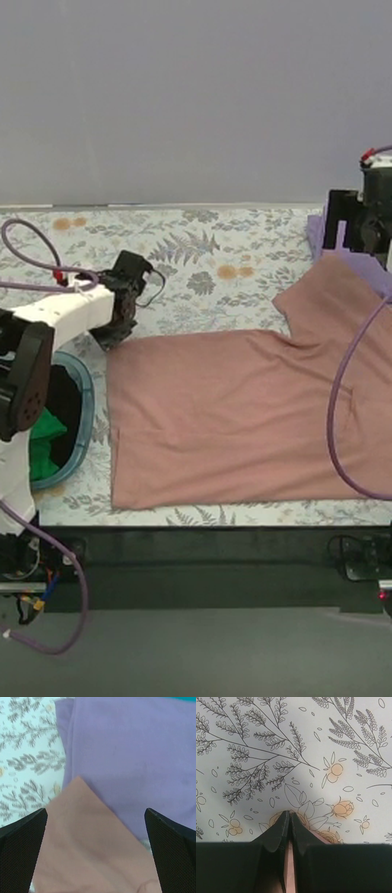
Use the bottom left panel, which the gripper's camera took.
- the folded lavender shirt located at (150, 760) ahead of fingertips along the approach axis: 10.2 cm
- left or right from the fingertips to the folded lavender shirt located at (150, 760): Right
